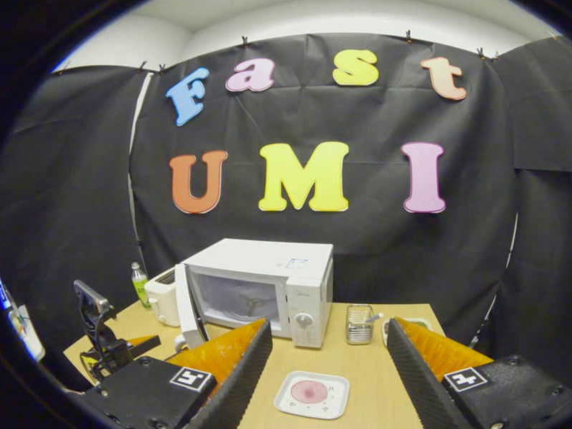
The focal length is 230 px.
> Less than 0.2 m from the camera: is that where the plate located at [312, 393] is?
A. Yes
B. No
B. No
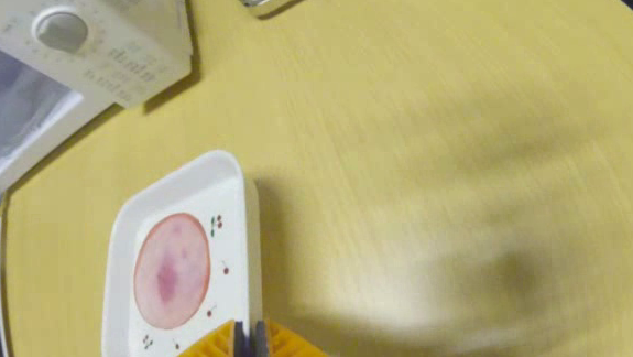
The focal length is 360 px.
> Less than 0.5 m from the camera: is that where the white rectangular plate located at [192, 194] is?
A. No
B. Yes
B. Yes
